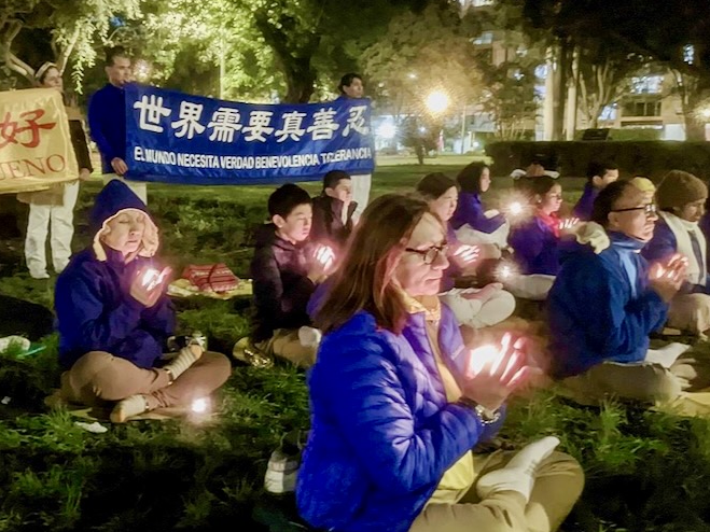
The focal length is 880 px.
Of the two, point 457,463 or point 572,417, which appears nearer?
point 457,463

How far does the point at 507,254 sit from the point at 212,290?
8.46ft

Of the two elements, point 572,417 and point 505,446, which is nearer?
point 505,446

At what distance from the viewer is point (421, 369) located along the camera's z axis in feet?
8.96

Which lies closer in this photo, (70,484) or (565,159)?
(70,484)

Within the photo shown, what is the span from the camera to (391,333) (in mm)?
2649

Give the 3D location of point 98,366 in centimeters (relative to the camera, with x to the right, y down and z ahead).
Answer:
(-126, 50, 435)

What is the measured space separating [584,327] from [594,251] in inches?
17.8

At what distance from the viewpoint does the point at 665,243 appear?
562 cm

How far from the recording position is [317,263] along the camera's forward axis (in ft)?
18.5

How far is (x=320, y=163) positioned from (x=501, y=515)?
664 cm

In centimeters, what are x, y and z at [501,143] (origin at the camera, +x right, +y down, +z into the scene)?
(308, -257, 1858)

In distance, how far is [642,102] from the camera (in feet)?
192

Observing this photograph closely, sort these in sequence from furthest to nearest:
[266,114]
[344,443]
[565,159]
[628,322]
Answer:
[565,159] > [266,114] > [628,322] > [344,443]

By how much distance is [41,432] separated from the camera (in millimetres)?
4489

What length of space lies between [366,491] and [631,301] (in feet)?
7.84

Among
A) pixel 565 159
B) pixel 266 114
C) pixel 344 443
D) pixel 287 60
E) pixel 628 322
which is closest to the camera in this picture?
pixel 344 443

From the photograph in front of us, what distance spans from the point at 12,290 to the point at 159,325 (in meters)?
3.57

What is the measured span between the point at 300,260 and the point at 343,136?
12.8ft

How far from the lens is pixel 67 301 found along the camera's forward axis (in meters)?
4.36

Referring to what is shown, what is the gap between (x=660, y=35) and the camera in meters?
20.3

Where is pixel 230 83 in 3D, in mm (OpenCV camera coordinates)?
(-5045, -7370, 35487)

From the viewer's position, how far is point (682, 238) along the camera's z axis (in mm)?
5733
